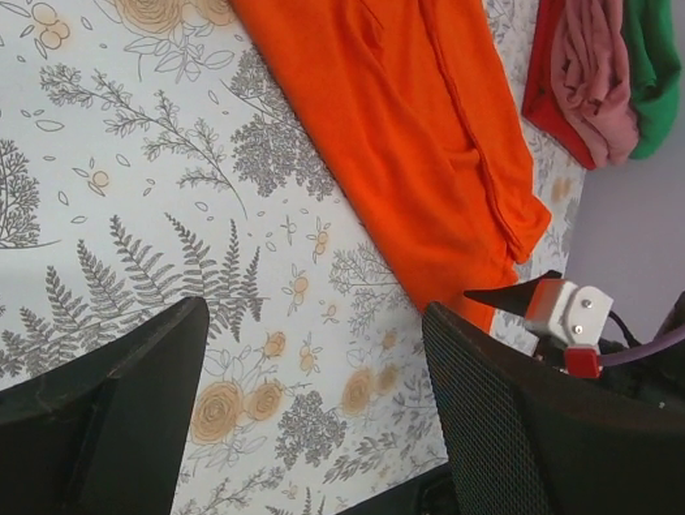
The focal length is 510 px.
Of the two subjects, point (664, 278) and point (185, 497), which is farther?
point (664, 278)

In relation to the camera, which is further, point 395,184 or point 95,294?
point 395,184

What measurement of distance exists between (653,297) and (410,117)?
1.892 feet

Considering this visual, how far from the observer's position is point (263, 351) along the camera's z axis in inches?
13.22

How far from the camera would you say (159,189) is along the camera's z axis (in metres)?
0.257

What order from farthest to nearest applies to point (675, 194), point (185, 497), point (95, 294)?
1. point (675, 194)
2. point (185, 497)
3. point (95, 294)

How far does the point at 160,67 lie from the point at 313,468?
30.9 cm

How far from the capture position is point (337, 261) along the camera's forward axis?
377mm

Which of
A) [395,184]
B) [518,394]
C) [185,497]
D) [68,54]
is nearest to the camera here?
[518,394]

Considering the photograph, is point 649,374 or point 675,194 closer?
point 649,374

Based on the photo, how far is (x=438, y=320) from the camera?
0.130 meters

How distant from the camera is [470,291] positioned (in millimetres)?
519

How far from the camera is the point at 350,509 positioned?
457 millimetres

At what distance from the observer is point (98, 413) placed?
0.249 feet

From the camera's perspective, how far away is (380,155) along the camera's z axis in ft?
1.236

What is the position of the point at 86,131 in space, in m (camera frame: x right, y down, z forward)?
(-0.116, -0.057, 0.223)

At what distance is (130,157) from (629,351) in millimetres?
368

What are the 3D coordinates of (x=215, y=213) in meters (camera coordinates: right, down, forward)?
(-0.072, -0.025, 0.286)

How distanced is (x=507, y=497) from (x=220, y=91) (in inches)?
9.76

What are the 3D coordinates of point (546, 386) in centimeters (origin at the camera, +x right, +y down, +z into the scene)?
(3.3, 2.1, 8.5)

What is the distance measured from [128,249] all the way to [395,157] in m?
0.207

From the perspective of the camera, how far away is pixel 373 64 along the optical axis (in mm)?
339

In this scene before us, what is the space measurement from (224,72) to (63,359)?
169 millimetres
